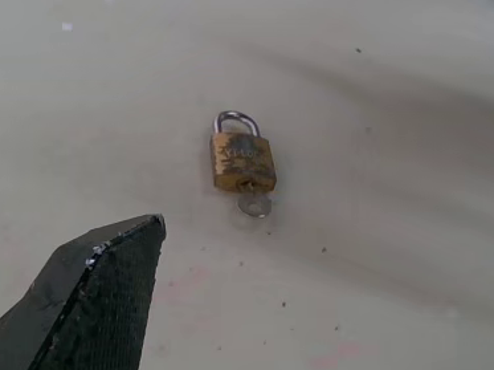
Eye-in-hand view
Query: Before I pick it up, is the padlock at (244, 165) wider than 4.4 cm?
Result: No
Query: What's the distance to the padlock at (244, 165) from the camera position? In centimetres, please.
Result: Roughly 19.2 cm
